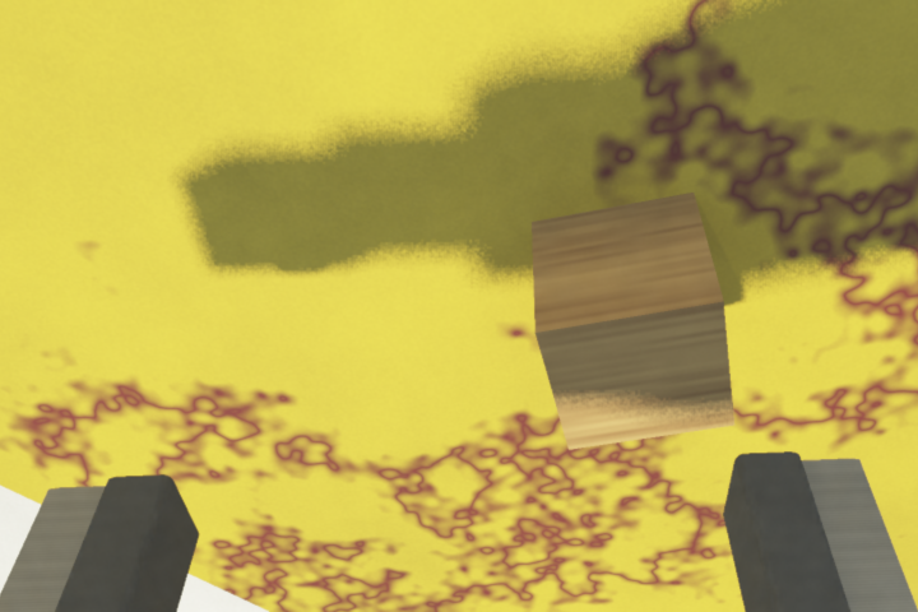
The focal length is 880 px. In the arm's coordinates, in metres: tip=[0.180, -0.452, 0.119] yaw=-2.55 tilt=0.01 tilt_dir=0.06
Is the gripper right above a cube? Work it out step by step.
Cube: pixel (631, 323)
Where the gripper would land: (471, 259)
Error right in the picture ≈ 0.025 m
Error up in the picture ≈ 0.010 m (measured in the arm's xy plane; from this camera angle, the point appears below the landing spot)
Picture right, in the arm's axes = (cos(yaw), sin(yaw)) = (cos(-2.55), sin(-2.55)) = (-0.830, -0.558)
Picture up, in the arm's axes = (-sin(yaw), cos(yaw)) = (0.558, -0.830)
Move = error right × picture right + error up × picture up = 0.025 × (-0.830, -0.558) + 0.010 × (0.558, -0.830) = (-0.015, -0.022) m
New position = tip + move = (0.180, -0.452) + (-0.015, -0.022) = (0.165, -0.474) m
Distance to move = √((-0.015)² + (-0.022)²) = 0.027 m
Lined up (within 0.02 m)? 0.027 ≥ 0.02, so no
